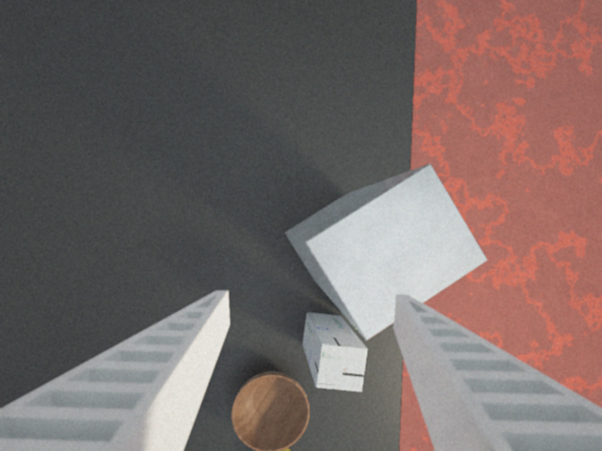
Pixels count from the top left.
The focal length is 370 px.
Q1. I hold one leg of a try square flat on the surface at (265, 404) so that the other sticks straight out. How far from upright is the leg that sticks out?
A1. 0 degrees.

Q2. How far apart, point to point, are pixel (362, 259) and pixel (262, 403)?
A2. 34 cm.

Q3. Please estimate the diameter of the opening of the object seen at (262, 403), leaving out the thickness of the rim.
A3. 9 cm.

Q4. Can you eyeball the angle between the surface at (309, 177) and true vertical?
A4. 90 degrees.

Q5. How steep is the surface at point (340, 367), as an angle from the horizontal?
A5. 0 degrees.

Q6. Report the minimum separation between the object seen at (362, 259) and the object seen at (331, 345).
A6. 4 cm.

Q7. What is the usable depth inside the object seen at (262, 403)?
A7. 4 cm.

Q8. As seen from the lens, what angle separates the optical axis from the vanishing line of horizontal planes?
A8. 84 degrees.

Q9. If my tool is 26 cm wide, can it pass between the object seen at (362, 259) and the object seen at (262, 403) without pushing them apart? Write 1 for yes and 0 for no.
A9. 0

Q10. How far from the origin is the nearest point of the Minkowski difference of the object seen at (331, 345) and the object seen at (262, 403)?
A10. 4 cm.

